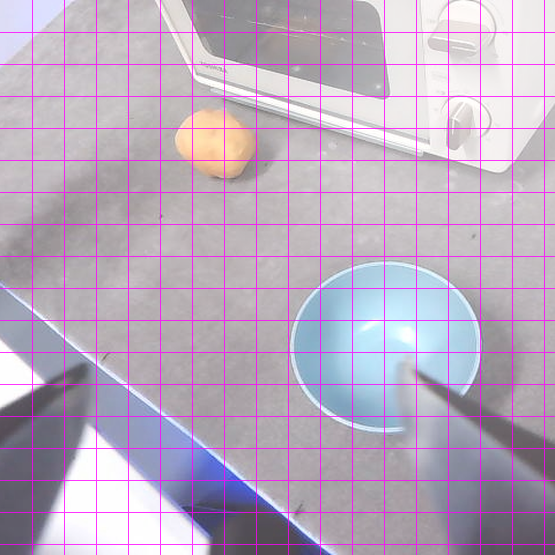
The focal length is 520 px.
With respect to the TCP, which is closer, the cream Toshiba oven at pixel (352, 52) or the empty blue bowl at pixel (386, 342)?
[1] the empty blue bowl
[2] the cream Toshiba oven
[1]
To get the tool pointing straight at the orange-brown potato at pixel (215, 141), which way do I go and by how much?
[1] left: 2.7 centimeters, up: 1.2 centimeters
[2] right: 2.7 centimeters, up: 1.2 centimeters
[1]
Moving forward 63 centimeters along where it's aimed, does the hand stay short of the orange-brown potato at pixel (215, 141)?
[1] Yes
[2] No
[2]
